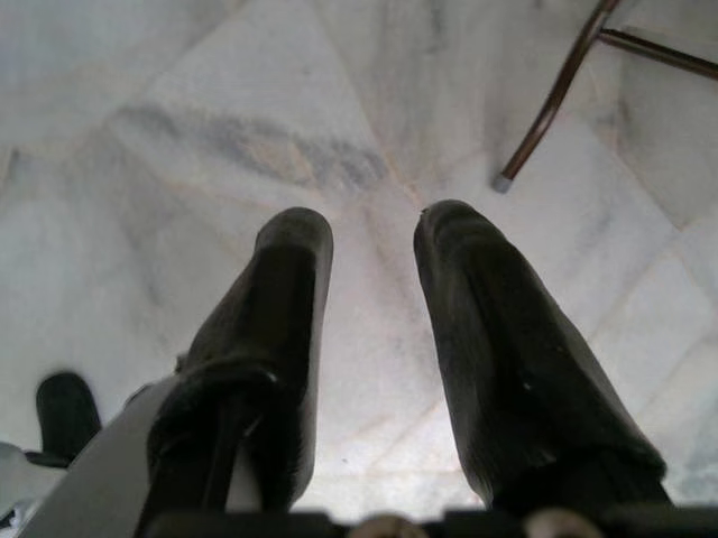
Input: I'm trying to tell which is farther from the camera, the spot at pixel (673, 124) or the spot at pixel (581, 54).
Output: Farther: the spot at pixel (673, 124)
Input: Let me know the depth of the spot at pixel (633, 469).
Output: I'd estimate 6.9 cm.
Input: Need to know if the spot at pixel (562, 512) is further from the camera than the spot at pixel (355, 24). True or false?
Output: false
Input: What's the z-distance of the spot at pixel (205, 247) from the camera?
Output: The spot at pixel (205, 247) sits about 64.1 cm away.
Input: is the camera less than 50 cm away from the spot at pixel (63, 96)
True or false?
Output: false
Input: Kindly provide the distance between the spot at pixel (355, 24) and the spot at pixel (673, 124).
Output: Best guess: 55.6 cm.
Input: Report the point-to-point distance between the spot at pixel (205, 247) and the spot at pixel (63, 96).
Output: That's roughly 28.1 cm.
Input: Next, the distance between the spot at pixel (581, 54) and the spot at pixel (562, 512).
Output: That's roughly 65.9 cm.
